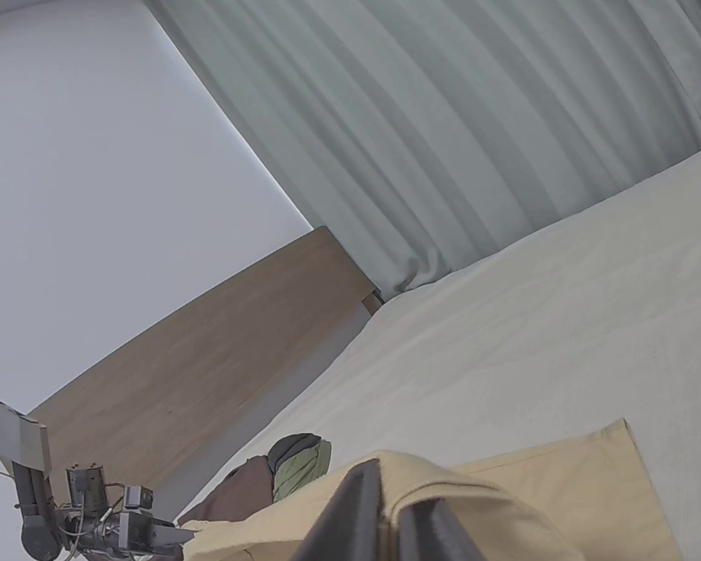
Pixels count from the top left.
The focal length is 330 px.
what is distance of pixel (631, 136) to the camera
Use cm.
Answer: roughly 69.9 centimeters
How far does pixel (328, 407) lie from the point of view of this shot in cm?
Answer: roughly 80.6 centimeters
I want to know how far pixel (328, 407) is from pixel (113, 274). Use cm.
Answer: roughly 89.2 centimeters
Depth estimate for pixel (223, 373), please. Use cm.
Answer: roughly 105.8 centimeters
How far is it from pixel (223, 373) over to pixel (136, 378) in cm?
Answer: roughly 28.0 centimeters
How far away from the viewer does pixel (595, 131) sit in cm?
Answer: roughly 73.9 centimeters
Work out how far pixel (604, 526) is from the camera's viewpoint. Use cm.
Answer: roughly 16.2 centimeters
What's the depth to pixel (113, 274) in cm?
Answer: roughly 105.2 centimeters
